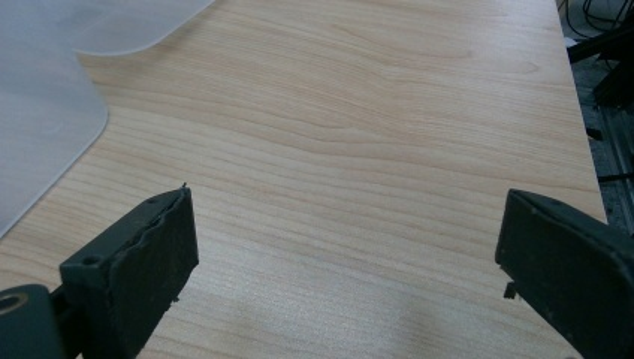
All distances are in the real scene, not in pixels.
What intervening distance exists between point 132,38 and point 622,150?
5.253ft

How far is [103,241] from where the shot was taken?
0.207 ft

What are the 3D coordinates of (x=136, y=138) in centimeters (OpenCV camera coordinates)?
(-9.6, -2.2, 17.3)

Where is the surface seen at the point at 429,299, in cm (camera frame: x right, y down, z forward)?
(4.6, 4.9, 13.1)

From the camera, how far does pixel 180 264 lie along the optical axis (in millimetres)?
83

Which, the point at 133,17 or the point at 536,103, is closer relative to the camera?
the point at 536,103

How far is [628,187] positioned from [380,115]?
4.481 feet

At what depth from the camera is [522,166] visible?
17.1 centimetres

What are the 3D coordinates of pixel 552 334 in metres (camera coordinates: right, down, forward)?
(0.092, 0.061, 0.126)

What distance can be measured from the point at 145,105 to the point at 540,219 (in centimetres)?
19.6

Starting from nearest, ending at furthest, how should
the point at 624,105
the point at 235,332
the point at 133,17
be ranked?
the point at 235,332
the point at 133,17
the point at 624,105

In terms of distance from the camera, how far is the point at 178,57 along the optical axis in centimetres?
21.3

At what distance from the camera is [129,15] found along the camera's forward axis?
0.748ft

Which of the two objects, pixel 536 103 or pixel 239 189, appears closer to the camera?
pixel 239 189

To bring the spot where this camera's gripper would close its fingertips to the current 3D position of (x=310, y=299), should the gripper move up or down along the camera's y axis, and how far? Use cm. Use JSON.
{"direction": "down", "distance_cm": 4.2}

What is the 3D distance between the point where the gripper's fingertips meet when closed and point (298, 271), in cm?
4.3

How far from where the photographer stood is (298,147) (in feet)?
0.57

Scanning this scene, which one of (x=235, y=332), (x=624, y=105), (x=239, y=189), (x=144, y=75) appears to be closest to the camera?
(x=235, y=332)

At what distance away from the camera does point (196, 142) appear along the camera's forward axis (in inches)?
6.80

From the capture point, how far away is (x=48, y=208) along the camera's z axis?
0.489 ft

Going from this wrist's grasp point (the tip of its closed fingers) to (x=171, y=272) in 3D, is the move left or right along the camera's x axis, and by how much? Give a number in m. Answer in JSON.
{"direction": "left", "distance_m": 0.044}

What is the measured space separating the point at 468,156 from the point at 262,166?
0.11m

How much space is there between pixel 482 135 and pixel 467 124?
10 millimetres

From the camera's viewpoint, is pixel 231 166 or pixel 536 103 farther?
pixel 536 103

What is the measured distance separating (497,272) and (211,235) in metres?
0.12

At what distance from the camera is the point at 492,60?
221mm

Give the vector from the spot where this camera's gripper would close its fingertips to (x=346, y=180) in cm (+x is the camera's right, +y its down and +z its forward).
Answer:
(0.6, -0.6, 5.0)
